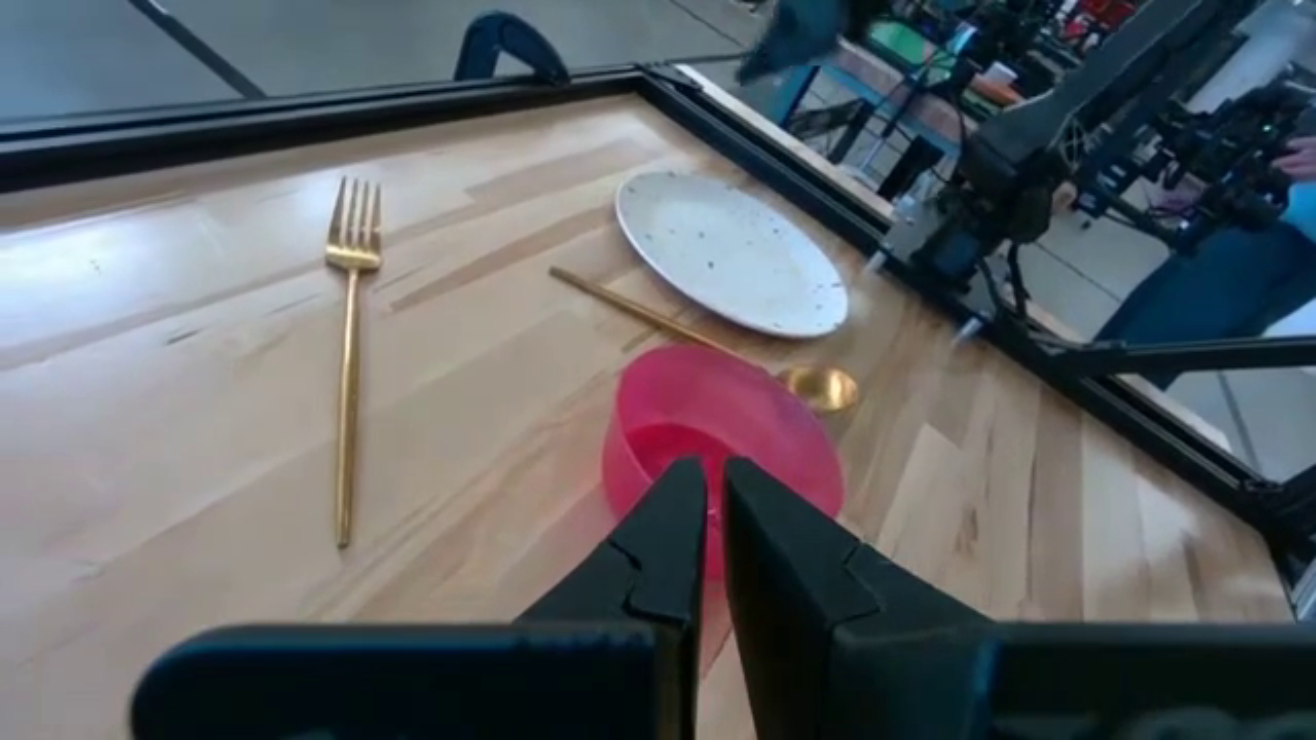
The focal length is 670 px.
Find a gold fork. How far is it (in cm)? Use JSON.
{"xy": [354, 255], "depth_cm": 35.5}
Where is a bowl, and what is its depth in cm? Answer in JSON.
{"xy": [702, 408], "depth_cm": 37.2}
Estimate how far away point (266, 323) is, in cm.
30.5
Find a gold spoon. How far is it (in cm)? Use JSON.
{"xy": [819, 383], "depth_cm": 44.1}
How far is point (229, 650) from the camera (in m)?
0.034
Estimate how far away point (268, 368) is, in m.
0.289
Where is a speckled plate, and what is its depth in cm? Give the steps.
Pixel: (710, 237)
Opposite edges: (619, 191), (843, 315)
Size in the image = √((843 − 619)² + (315 − 191)²) = 256 px
Physical size ≈ 20.8 cm
Distance from the camera = focal length × physical size / size in the image = 670 × 20.8 / 256 = 54.4 cm
